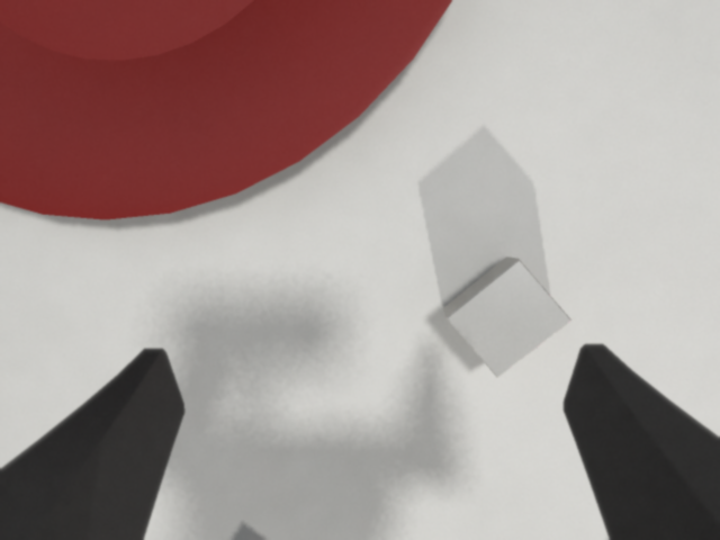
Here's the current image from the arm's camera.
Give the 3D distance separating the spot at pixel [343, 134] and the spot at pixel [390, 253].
approx. 44 mm
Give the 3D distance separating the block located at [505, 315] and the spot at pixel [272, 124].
approx. 93 mm
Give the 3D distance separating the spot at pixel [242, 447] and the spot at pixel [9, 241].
approx. 118 mm
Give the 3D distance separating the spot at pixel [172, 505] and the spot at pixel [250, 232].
approx. 107 mm
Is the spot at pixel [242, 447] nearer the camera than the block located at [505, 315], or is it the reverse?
the block located at [505, 315]
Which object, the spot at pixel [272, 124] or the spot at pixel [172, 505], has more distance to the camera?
the spot at pixel [172, 505]
